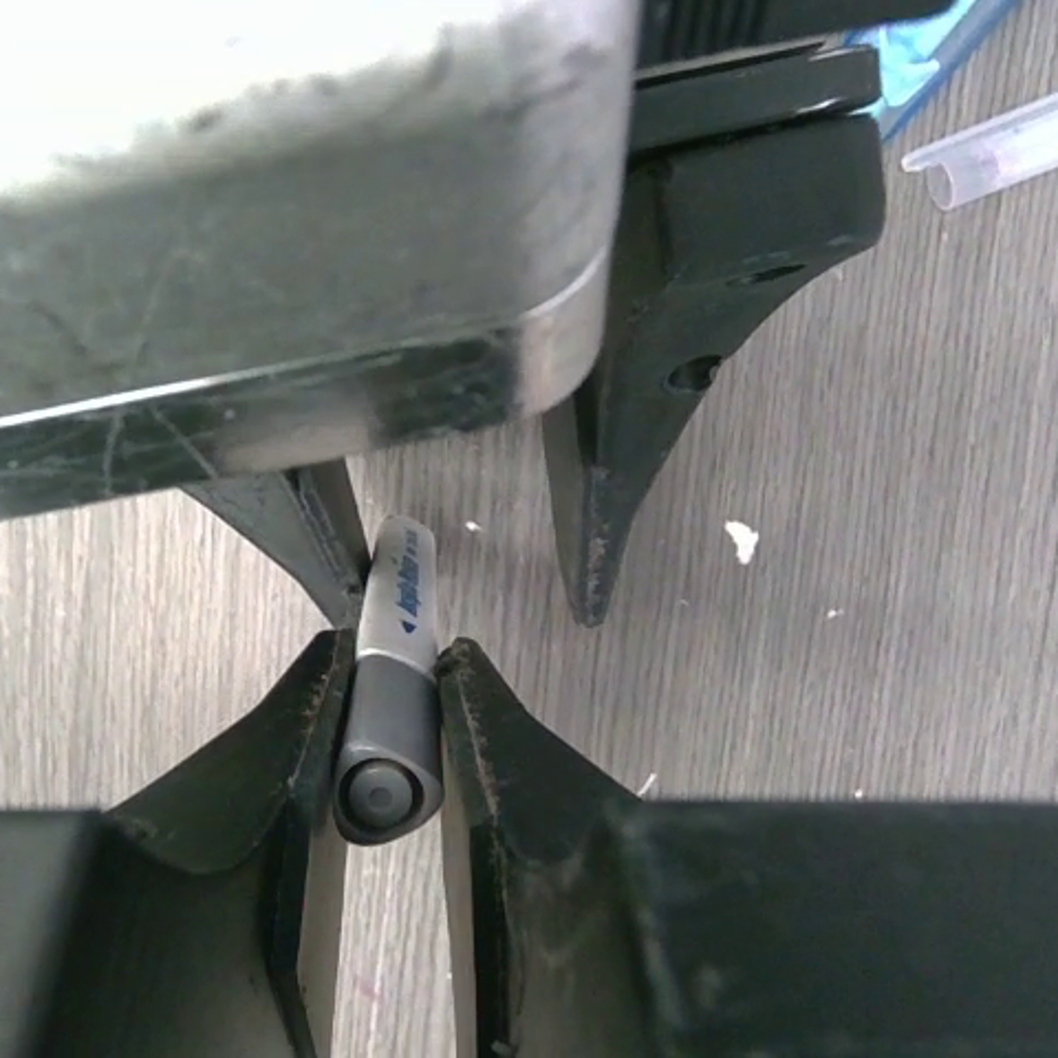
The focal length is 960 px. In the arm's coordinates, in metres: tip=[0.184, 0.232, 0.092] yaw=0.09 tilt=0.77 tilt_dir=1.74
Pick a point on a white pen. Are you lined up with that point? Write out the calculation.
White pen: pixel (391, 728)
Spot straight below the gripper: (389, 656)
Error right in the picture ≈ 0.004 m
Error up in the picture ≈ 0.001 m
Picture right, in the arm's axes = (cos(yaw), sin(yaw)) = (cos(0.09), sin(0.09)) = (0.996, 0.090)
Picture up, in the arm's axes = (-sin(yaw), cos(yaw)) = (-0.090, 0.996)
Move = error right * picture right + error up * picture up = 0.004 * (0.996, 0.090) + 0.001 * (-0.090, 0.996) = (0.004, 0.001) m
Target = tip + move = (0.184, 0.232) + (0.004, 0.001) = (0.188, 0.233) m
Length of the move = sqrt(0.004^2 + 0.001^2) = 0.004 m
Lined up (within 0.02 m)? 0.004 < 0.02, so yes
